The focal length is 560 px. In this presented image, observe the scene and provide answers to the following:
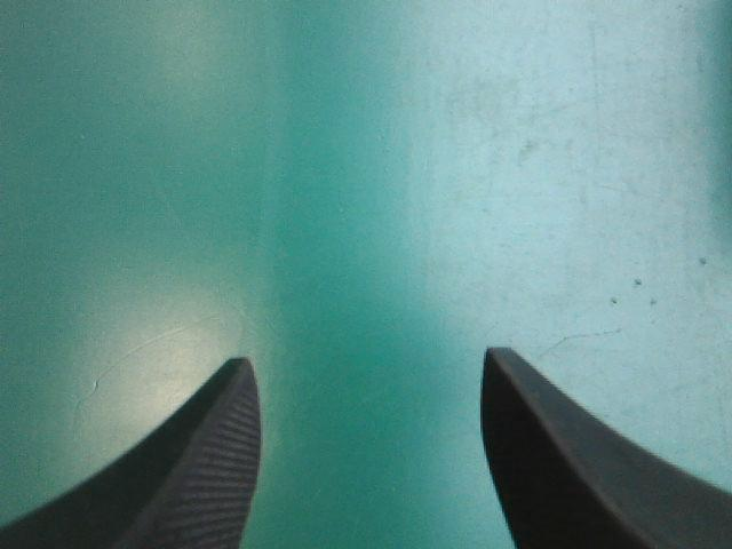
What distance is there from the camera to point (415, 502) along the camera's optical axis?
0.832 ft

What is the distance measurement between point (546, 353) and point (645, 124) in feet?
0.386

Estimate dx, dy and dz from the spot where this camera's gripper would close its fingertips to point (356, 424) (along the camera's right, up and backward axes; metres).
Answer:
(-0.004, -0.050, -0.139)

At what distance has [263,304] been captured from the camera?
0.270 meters

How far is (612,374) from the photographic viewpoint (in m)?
0.255

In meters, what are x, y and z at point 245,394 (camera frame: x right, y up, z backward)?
(-0.022, -0.028, -0.108)

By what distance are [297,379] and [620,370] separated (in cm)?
14.6

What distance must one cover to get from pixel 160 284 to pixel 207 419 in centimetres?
19.7

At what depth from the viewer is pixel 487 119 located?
27.3cm

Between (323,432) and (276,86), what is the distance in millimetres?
169

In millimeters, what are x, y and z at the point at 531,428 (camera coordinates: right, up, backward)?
(26, -28, -89)

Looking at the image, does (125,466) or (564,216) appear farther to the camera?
(564,216)

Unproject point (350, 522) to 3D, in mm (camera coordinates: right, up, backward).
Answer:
(-5, -123, -254)

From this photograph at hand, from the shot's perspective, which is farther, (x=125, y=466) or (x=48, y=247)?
(x=48, y=247)

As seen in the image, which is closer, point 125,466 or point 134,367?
point 125,466

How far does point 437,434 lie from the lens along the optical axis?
25.6 centimetres

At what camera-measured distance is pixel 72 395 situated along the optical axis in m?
0.271

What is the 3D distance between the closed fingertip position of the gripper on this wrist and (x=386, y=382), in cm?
14.5

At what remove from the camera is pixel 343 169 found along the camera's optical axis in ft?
0.902

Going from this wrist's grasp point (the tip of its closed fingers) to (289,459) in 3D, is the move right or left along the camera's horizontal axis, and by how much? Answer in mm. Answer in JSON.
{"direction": "left", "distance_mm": 34}

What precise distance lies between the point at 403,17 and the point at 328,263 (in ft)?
0.420

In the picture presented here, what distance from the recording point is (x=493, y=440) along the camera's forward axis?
110 millimetres

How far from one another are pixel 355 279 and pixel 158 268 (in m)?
0.096

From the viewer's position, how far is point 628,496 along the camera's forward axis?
6.6cm

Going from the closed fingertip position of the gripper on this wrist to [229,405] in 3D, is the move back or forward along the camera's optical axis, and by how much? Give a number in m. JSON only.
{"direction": "back", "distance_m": 0.022}
